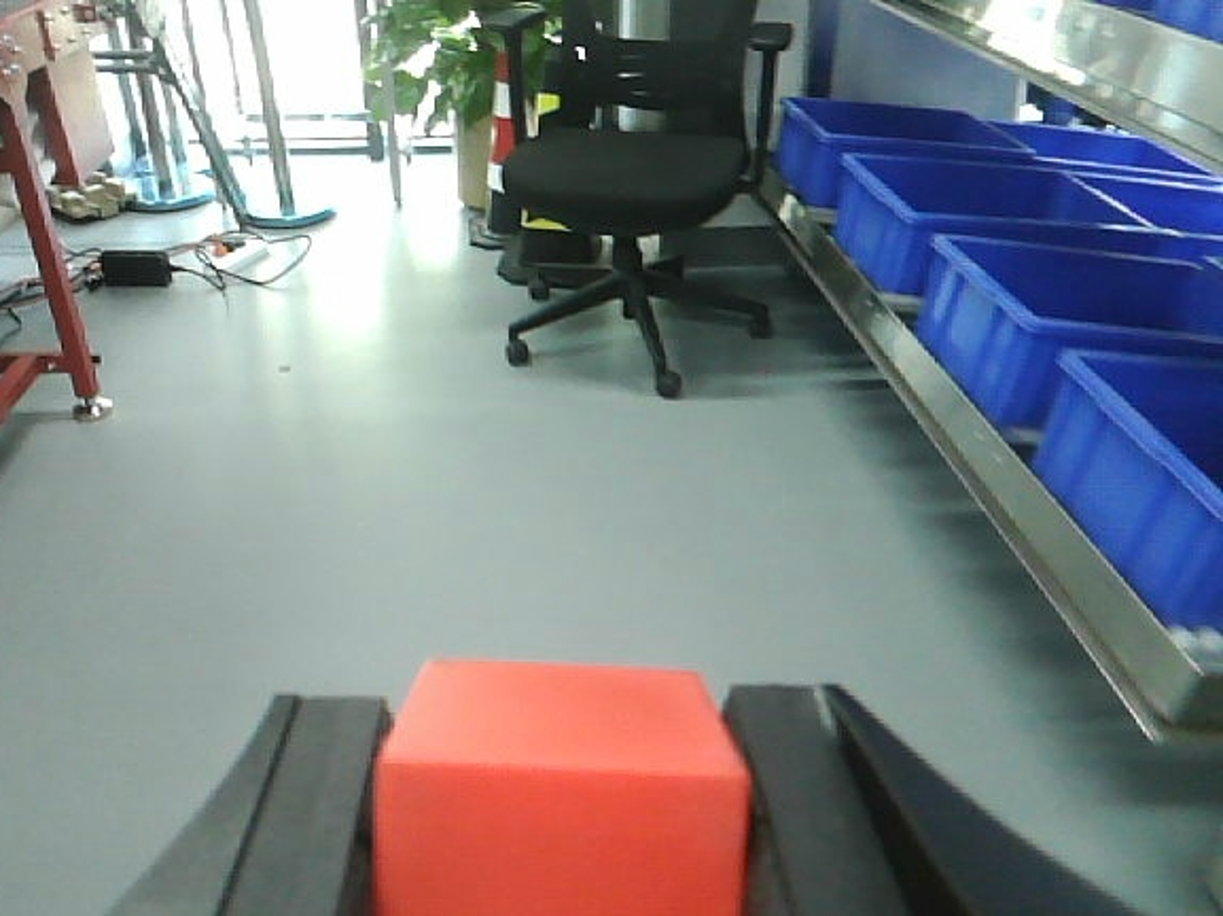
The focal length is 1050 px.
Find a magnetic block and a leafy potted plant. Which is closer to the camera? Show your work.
Magnetic block: at (560, 804), depth ≈ 9.0 cm
Leafy potted plant: at (439, 51), depth ≈ 305.0 cm
Compare the depths: 9.0 < 305.0
Closer: magnetic block
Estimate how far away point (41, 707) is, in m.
1.52
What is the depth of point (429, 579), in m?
1.75
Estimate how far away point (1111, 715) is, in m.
1.47
